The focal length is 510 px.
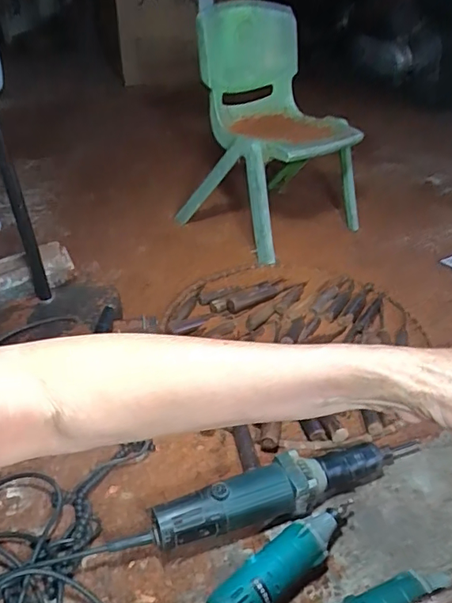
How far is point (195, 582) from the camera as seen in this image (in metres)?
0.602

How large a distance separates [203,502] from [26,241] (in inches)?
24.38

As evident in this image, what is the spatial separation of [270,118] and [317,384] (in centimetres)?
115.0

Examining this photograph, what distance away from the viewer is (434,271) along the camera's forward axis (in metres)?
1.248

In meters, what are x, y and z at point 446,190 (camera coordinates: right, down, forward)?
(0.670, -0.338, 1.568)

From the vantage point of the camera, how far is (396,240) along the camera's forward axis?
4.407 ft

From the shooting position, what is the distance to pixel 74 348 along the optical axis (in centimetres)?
31.6

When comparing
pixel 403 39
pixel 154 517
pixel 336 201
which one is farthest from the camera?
pixel 403 39

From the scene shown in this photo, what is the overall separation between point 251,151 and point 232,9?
0.335m

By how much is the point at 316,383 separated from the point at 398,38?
237.1cm

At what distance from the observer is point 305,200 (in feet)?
5.229

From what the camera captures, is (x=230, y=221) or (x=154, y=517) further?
(x=230, y=221)

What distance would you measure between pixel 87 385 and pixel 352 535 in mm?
499

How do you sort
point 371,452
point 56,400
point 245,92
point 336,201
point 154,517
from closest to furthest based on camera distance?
point 56,400 → point 154,517 → point 371,452 → point 245,92 → point 336,201

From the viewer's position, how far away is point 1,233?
4.619ft

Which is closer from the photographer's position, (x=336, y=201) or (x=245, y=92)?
(x=245, y=92)

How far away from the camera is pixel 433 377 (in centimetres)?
28.9

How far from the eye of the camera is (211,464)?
738 mm

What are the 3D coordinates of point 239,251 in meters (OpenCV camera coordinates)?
(0.034, -0.126, 1.290)

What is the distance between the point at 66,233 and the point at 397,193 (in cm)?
97.3

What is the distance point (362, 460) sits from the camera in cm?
70.6

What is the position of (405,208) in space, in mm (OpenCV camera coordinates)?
(514, -265, 1471)

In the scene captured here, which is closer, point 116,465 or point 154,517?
point 154,517
